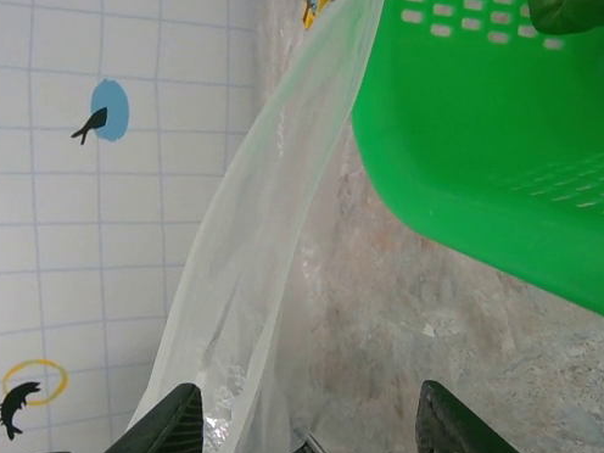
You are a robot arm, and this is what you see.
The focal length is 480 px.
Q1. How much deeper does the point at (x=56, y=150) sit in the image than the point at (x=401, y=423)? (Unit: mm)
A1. Approximately 311 millimetres.

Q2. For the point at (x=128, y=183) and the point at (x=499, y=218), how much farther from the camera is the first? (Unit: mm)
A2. Approximately 559 millimetres.

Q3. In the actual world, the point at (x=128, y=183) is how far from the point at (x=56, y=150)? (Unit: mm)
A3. Approximately 102 millimetres.

